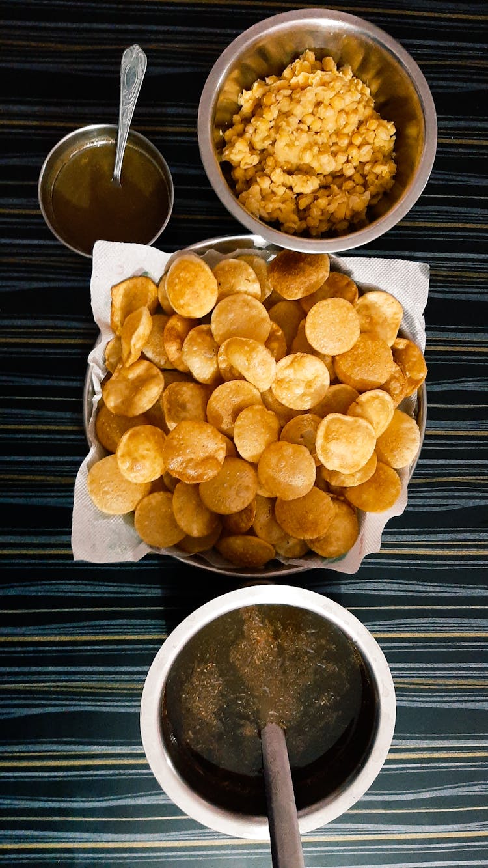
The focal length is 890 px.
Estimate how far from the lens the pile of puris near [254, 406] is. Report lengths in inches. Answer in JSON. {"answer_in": 27.9}
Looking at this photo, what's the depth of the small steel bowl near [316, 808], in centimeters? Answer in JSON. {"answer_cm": 59.7}
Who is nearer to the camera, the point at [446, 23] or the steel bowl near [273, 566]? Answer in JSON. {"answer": "steel bowl near [273, 566]"}
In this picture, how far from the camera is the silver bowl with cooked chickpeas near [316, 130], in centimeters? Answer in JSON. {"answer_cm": 69.5}
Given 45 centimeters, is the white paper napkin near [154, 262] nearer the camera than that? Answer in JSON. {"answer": false}
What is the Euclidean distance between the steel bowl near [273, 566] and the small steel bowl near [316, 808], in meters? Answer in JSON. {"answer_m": 0.193}
